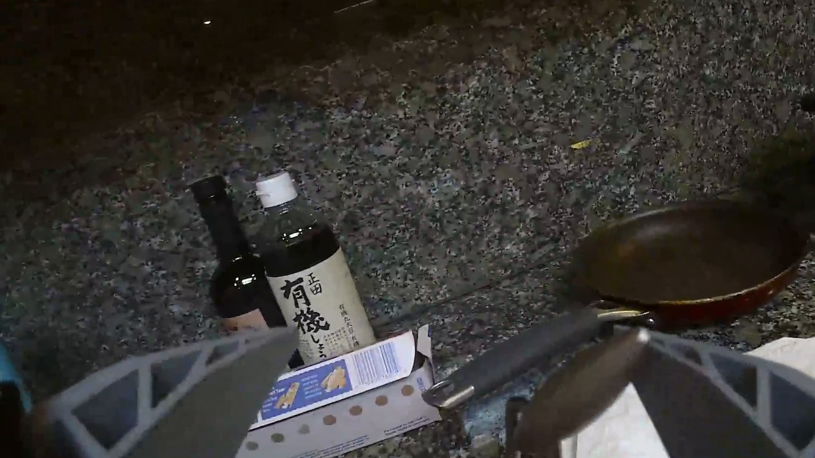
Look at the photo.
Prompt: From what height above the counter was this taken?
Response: 0.248 metres

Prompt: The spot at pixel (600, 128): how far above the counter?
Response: 0.136 metres

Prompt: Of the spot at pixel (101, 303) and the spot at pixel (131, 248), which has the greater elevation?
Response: the spot at pixel (131, 248)

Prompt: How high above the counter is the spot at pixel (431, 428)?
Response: 0.000 metres

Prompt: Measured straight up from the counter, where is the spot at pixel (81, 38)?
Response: 0.382 metres

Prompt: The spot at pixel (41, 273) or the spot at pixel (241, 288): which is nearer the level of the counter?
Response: the spot at pixel (241, 288)

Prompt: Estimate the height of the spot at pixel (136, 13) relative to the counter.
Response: 0.386 metres

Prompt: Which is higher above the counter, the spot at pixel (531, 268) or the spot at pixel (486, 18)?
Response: the spot at pixel (486, 18)

